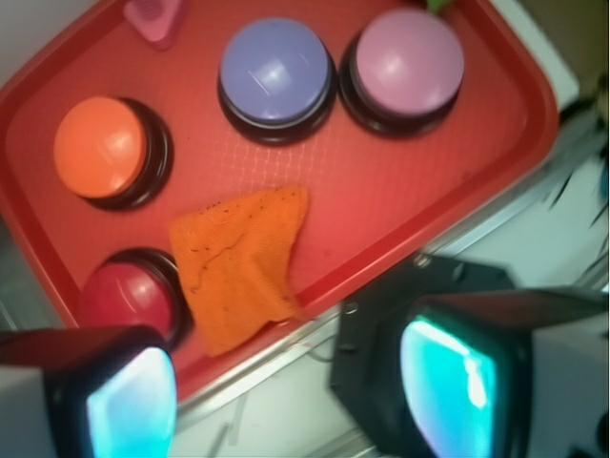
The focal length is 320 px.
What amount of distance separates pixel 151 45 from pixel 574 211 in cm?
37.4

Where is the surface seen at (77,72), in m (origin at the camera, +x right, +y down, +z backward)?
(-0.187, -0.141, -0.260)

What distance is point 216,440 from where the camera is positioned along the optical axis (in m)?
0.252

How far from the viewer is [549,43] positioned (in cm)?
24.1

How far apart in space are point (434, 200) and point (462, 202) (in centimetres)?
2.0

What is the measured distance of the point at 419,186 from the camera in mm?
239

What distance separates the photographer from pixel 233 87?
0.216 m

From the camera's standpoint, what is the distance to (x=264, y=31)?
21.4 centimetres

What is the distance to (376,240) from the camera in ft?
0.792

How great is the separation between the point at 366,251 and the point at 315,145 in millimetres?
91

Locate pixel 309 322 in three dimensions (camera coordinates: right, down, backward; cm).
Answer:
(1.5, 6.7, -23.7)

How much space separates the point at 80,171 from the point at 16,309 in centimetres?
16.5

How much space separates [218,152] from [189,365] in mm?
171

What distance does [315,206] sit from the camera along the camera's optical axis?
0.800ft

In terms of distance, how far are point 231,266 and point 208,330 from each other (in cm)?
5.0

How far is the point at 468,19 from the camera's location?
0.769ft

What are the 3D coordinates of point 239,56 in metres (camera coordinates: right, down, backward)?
(-0.035, -0.123, -0.215)

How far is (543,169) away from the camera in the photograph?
233 mm
